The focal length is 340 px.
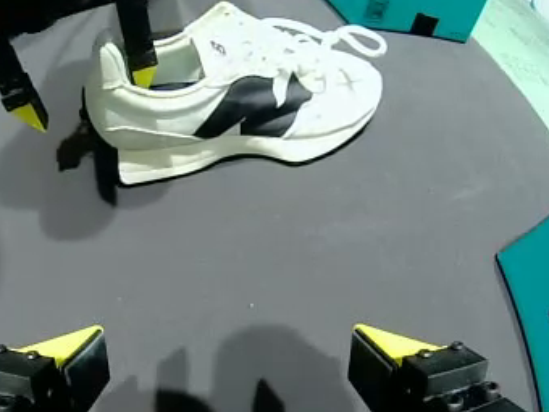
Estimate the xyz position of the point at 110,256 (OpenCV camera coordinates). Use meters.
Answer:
(-0.127, 0.039, 0.244)

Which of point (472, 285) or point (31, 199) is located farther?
point (472, 285)

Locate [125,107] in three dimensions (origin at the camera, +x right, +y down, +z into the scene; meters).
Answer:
(-0.105, -0.071, 0.220)

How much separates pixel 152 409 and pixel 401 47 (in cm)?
57.5

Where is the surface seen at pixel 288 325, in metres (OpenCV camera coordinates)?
(0.012, 0.088, 0.243)

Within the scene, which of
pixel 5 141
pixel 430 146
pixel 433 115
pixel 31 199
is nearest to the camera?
pixel 31 199

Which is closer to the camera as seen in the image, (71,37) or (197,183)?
(197,183)

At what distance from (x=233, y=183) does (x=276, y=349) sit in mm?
146

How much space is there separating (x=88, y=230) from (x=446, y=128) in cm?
42.5

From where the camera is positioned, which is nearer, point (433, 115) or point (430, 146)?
point (430, 146)

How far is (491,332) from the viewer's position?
0.27m

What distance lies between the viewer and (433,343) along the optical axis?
0.25 meters

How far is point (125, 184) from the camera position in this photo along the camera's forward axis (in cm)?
27.9

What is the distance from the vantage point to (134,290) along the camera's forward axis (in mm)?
235

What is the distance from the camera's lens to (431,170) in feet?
1.16

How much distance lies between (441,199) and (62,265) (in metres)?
0.36

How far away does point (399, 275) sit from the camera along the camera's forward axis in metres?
0.28

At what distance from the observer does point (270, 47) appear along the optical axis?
25.4cm

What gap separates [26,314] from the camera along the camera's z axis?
0.669 ft

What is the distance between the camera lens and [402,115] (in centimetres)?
39.4

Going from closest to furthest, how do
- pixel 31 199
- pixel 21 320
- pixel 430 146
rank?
pixel 21 320, pixel 31 199, pixel 430 146

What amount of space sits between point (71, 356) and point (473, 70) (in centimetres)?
68.1

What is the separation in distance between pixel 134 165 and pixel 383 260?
22.8 centimetres
